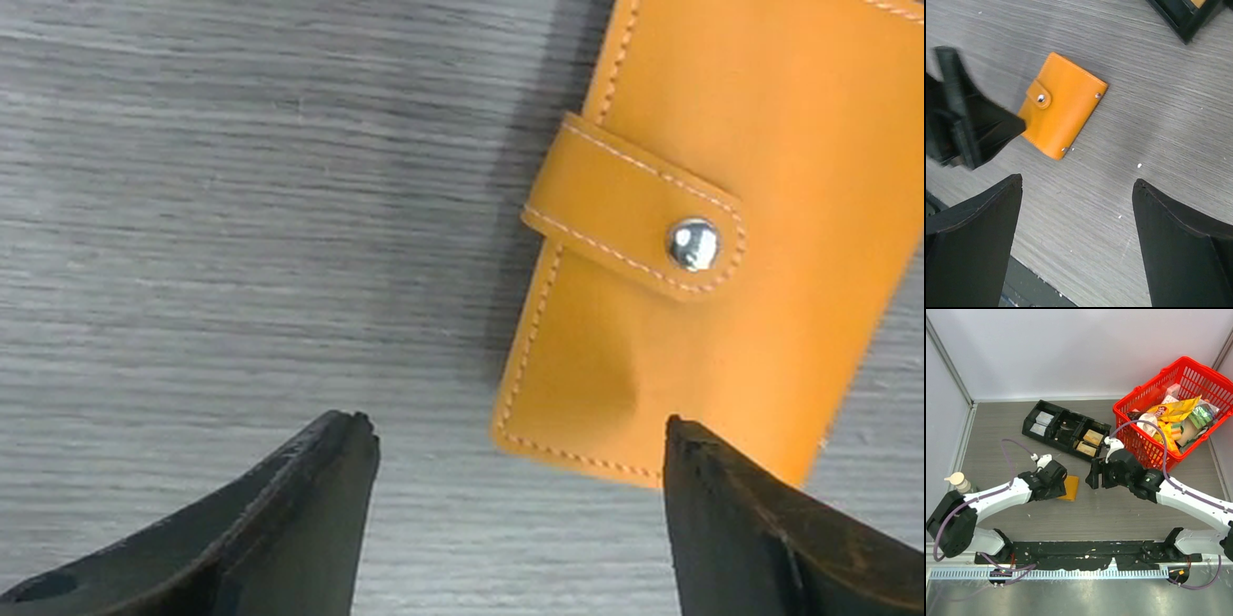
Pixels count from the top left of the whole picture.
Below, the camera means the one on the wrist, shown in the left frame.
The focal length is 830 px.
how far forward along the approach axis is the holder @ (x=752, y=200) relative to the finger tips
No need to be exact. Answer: 4 centimetres
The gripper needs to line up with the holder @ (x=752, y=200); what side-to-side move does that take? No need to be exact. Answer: right: 4 centimetres
